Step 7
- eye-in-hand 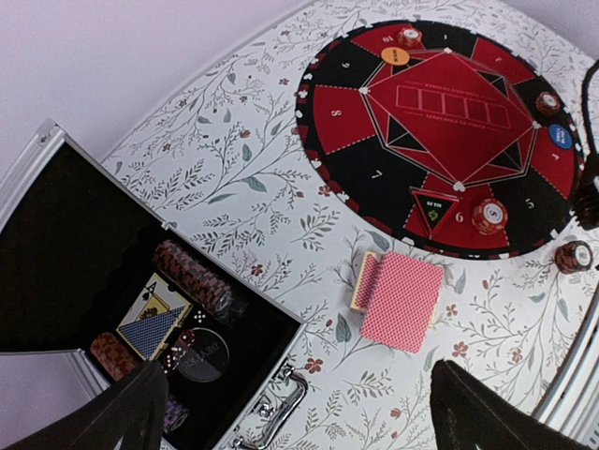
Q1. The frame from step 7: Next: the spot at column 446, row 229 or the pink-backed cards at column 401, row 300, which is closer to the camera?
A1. the pink-backed cards at column 401, row 300

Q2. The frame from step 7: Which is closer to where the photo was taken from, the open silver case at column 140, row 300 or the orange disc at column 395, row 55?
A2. the open silver case

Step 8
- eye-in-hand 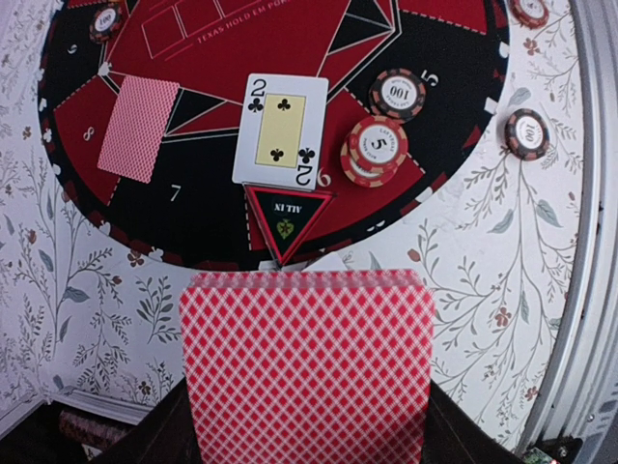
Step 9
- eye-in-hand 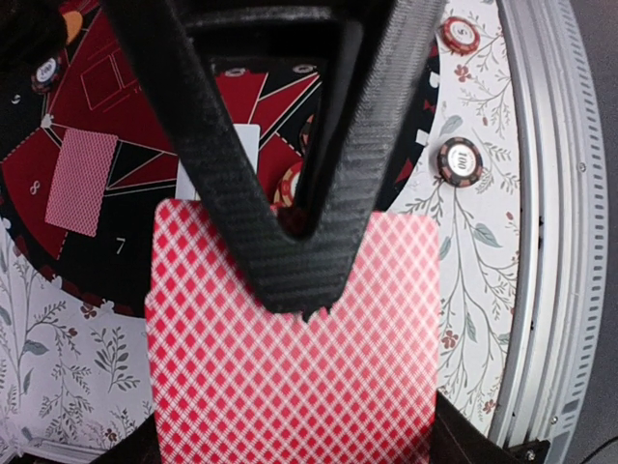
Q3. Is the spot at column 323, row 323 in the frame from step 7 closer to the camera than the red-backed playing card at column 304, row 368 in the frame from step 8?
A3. no

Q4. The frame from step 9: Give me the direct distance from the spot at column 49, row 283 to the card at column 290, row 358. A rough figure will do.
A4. 293 mm

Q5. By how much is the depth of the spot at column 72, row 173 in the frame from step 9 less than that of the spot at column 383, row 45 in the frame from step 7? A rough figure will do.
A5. 256 mm

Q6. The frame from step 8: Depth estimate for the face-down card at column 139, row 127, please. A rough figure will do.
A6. 248 mm

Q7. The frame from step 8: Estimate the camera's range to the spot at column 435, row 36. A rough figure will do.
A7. 222 mm

